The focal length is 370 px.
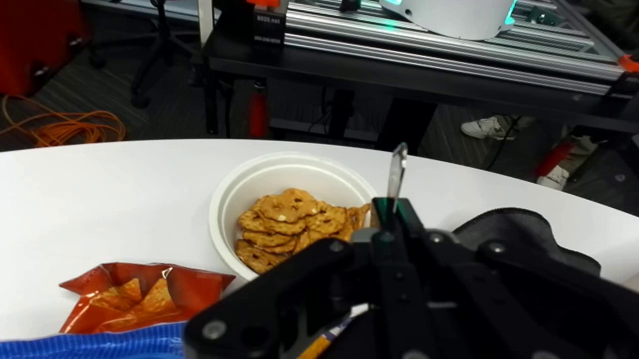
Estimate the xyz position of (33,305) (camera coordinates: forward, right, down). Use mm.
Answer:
(287, -226, 98)

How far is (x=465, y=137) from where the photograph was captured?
184.6 centimetres

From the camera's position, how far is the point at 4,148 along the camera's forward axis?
1.34 m

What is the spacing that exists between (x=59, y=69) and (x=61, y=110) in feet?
1.06

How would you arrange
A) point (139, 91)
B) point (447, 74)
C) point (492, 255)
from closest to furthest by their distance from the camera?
point (492, 255) → point (447, 74) → point (139, 91)

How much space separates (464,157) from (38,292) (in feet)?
5.62

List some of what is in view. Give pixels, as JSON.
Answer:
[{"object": "clear cake slicer", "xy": [398, 171]}]

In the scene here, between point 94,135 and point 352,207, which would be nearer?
point 352,207

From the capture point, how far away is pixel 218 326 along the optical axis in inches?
3.38

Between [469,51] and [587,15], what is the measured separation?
32.9 centimetres

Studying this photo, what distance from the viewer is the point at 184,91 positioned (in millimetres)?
1715

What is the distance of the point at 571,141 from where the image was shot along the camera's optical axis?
0.57 metres

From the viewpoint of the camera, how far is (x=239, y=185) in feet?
1.11

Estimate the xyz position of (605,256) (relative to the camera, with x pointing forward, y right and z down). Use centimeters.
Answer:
(42.5, 32.8, 8.7)

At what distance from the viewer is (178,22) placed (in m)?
2.18

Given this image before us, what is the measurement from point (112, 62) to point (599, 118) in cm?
197.4

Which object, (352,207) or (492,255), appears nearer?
(492,255)

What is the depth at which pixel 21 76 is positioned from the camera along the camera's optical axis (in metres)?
1.49
